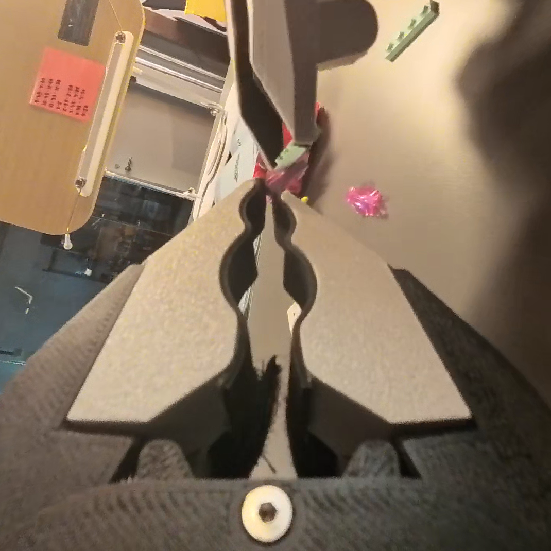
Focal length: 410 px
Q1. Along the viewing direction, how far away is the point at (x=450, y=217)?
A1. Roughly 5.6 in from the viewpoint.

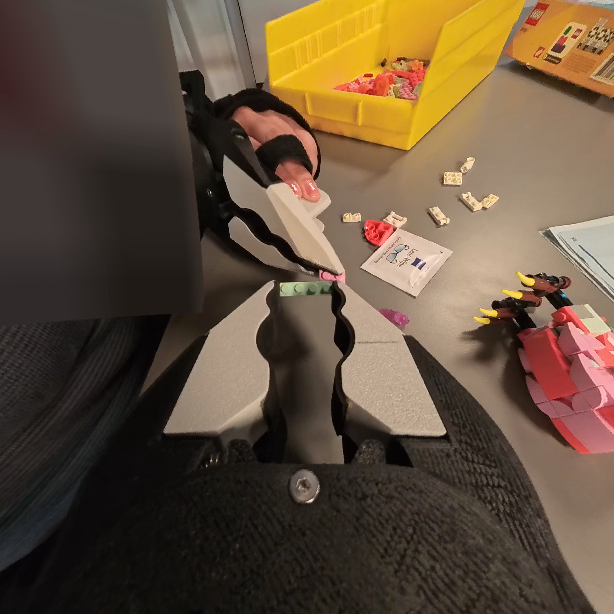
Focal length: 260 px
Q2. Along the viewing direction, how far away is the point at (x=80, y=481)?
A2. Roughly 7.7 in from the viewpoint.

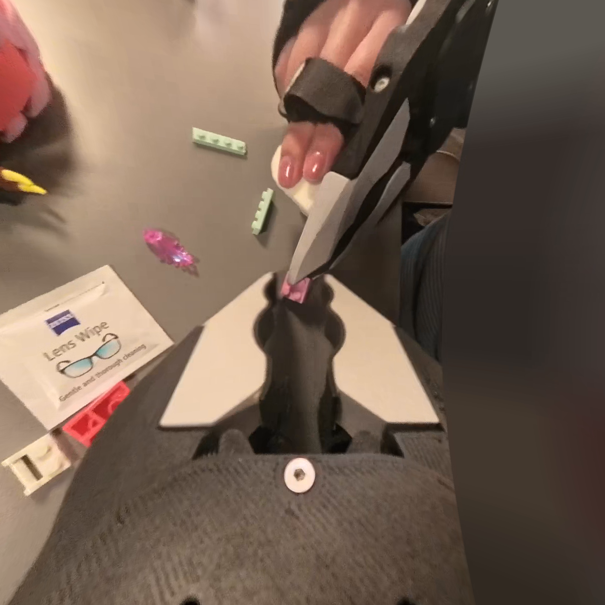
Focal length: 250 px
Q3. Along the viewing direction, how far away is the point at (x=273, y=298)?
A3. Roughly 4.9 in from the viewpoint.

